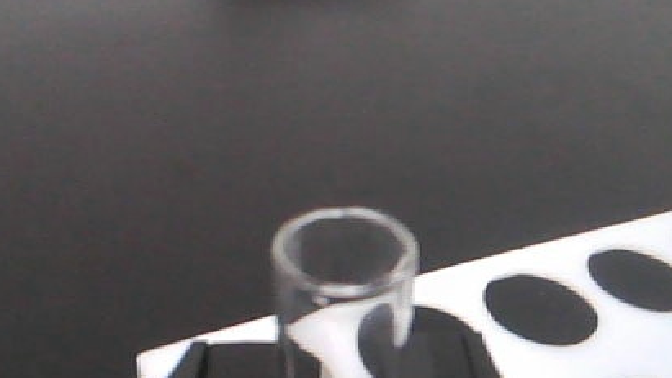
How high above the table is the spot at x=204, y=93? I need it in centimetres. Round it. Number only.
0
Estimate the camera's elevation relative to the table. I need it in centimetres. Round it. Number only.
20
